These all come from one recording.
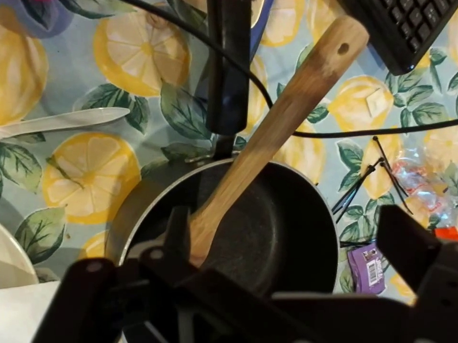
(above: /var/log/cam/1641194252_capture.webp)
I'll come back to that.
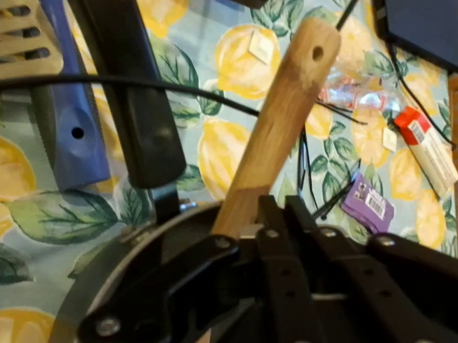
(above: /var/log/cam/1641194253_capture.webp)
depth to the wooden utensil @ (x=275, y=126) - 169 mm.
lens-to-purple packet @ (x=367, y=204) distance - 371 mm.
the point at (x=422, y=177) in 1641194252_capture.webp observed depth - 445 mm.
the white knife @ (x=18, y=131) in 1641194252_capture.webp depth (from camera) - 255 mm.
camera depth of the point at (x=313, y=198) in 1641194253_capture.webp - 342 mm.
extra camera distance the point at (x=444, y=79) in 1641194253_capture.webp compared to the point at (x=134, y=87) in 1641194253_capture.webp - 392 mm.
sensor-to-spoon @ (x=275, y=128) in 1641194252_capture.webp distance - 226 mm.
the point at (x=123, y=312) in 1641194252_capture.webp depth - 112 mm.
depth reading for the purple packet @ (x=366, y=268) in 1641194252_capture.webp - 426 mm.
